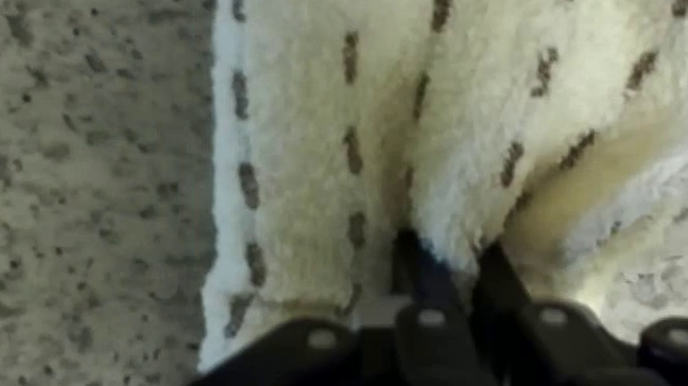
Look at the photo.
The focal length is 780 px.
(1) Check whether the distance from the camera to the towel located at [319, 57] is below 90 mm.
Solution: no
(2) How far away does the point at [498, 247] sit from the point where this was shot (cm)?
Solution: roughly 15.6 cm
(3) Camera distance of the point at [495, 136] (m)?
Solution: roughly 0.144 m
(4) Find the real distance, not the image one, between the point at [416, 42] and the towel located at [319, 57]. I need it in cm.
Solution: roughly 1.8 cm
